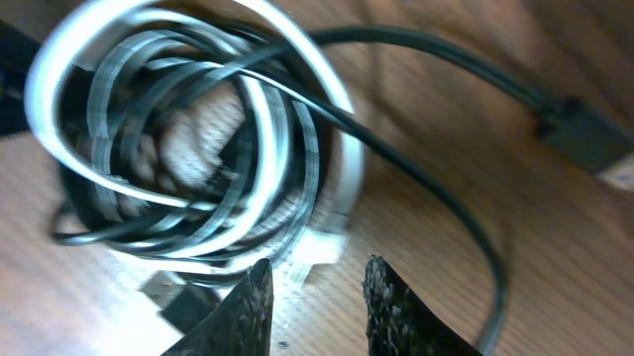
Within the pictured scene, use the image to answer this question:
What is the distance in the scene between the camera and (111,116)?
0.120 meters

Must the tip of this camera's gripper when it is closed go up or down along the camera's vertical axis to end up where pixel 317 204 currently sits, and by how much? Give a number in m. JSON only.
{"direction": "up", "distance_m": 0.024}

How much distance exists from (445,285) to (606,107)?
0.267ft

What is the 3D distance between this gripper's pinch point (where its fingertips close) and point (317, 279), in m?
0.038

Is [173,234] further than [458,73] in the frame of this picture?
Yes

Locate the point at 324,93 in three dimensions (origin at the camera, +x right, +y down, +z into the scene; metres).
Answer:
(0.004, -0.030, 0.114)

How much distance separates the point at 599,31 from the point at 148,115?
0.156 m

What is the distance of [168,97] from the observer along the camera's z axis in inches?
4.75

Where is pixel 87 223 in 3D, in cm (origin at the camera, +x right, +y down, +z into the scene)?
(-9.9, 2.1, 13.9)

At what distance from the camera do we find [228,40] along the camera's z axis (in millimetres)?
112

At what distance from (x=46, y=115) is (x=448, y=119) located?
13.5 cm

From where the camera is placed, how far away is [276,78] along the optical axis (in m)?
0.112

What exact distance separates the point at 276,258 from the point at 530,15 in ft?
0.409

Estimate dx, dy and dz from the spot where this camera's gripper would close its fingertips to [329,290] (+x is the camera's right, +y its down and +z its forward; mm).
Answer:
(6, 12, 38)

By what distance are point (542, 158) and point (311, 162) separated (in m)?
0.081

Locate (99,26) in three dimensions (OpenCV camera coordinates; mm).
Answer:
(-69, -49, 103)

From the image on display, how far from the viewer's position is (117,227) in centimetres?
13.4

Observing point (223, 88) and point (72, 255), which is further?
point (72, 255)

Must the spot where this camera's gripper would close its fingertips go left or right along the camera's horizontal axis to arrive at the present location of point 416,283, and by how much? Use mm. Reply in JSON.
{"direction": "right", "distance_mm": 40}

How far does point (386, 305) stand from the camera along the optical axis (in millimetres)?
77

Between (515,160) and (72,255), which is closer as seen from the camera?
(515,160)

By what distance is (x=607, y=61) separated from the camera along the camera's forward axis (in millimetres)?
101

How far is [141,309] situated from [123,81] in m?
0.104

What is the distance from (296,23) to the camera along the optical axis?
11.4cm

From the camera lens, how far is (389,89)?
113 millimetres
